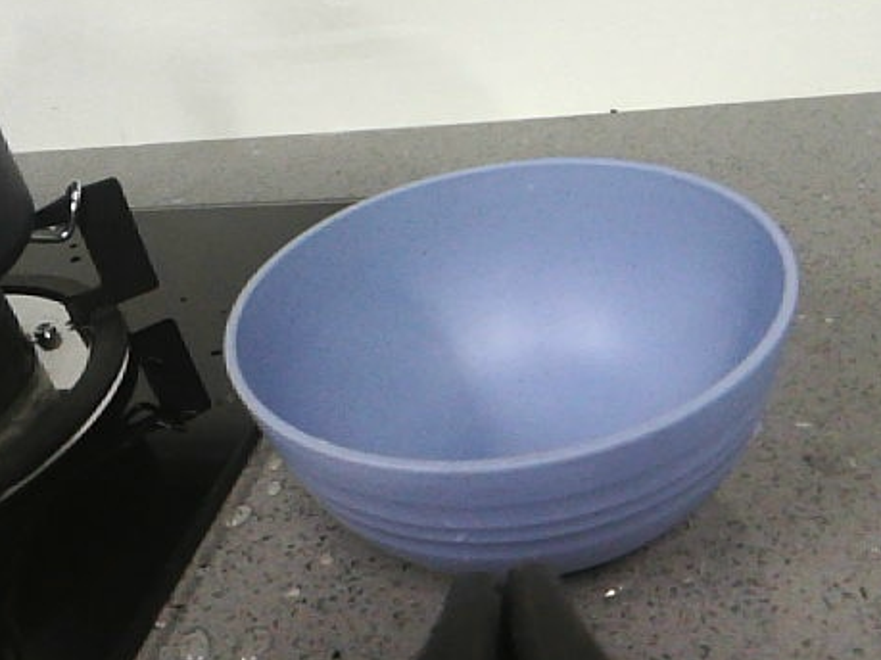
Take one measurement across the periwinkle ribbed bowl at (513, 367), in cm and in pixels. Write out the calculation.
Physical size ≈ 12.9 cm
Edge pixels: (225, 366), (776, 366)
Apparent size = 776 − 225 = 551 px
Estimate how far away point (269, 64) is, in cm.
54.3
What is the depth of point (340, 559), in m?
0.28
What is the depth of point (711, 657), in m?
0.23
